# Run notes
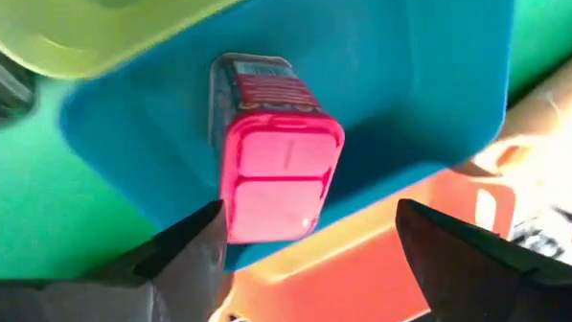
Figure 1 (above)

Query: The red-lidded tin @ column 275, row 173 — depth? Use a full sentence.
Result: The red-lidded tin @ column 275, row 173 is at a depth of 13.0 centimetres.
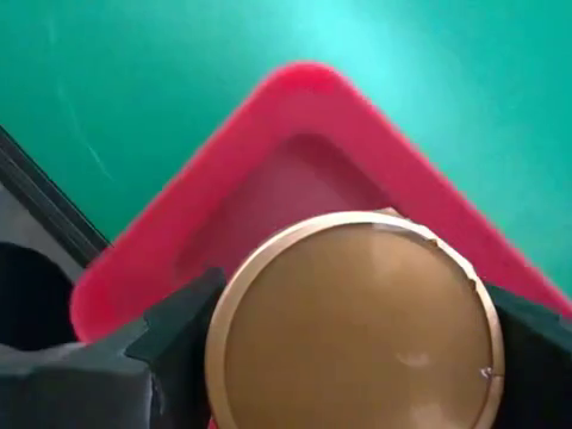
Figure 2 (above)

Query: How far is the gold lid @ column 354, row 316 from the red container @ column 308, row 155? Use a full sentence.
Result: The direct distance between the gold lid @ column 354, row 316 and the red container @ column 308, row 155 works out to 12.0 centimetres.
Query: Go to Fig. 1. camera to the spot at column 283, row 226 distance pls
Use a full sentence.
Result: The image puts the spot at column 283, row 226 at a depth of 14.9 centimetres.
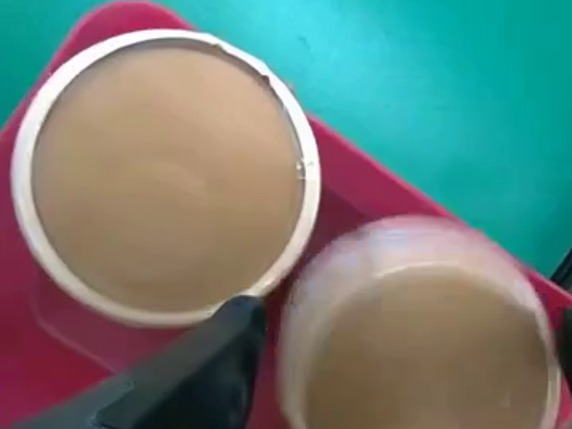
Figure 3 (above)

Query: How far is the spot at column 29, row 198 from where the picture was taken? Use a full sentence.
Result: The range from the camera to the spot at column 29, row 198 is 12.8 centimetres.
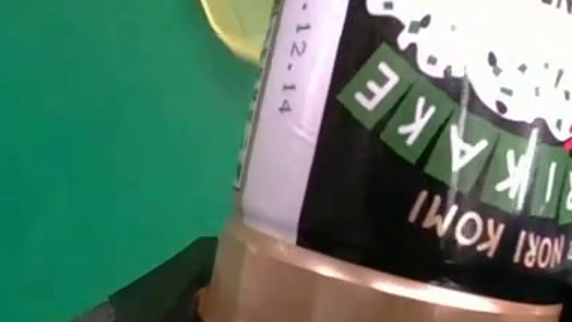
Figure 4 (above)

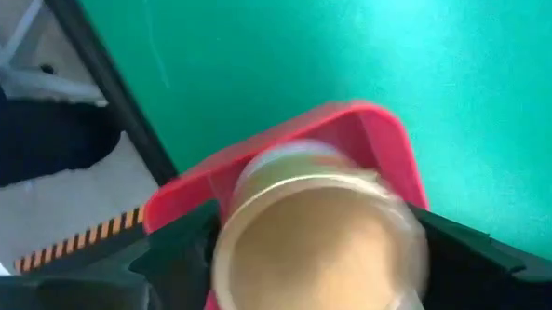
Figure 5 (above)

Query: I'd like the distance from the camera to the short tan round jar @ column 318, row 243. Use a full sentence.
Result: In this image, the depth of the short tan round jar @ column 318, row 243 is roughly 7.6 centimetres.
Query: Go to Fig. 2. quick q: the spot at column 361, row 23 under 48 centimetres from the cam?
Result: Yes.
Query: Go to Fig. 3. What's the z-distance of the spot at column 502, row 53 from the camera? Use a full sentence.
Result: The depth of the spot at column 502, row 53 is 21.7 centimetres.
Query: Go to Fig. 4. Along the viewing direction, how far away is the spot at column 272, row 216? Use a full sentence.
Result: The range from the camera to the spot at column 272, row 216 is 7.1 centimetres.
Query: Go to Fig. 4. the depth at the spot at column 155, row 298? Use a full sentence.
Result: From where the picture was taken, the spot at column 155, row 298 is about 7.5 centimetres away.
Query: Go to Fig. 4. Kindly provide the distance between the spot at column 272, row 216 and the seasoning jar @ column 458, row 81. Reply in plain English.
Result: Straight-line distance, the spot at column 272, row 216 to the seasoning jar @ column 458, row 81: 3.2 centimetres.
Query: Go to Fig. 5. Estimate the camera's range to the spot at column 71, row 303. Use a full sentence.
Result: The estimated depth of the spot at column 71, row 303 from the camera is 3.9 centimetres.
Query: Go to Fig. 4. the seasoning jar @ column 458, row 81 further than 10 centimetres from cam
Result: No.
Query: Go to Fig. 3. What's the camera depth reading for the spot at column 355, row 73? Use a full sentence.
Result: The image puts the spot at column 355, row 73 at a depth of 21.9 centimetres.
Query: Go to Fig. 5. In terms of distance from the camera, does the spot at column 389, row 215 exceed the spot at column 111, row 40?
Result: No.
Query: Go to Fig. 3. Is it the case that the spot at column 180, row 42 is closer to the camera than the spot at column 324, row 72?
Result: Yes.
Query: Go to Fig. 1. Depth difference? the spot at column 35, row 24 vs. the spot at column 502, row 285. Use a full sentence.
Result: Subtracting the depth of the spot at column 502, row 285 from that of the spot at column 35, row 24 gives 4.1 centimetres.
